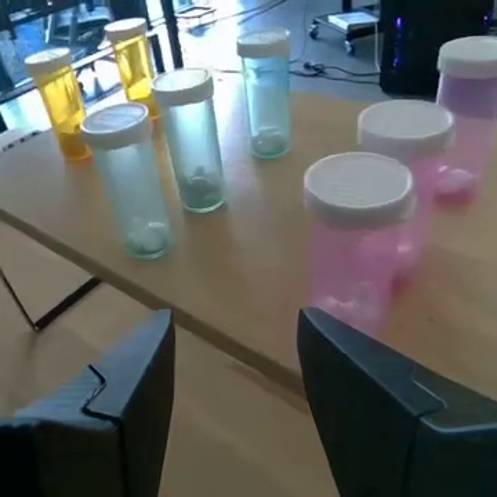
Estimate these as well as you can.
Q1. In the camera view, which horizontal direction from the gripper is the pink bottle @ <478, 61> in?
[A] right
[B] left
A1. A

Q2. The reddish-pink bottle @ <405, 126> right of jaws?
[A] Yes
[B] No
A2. A

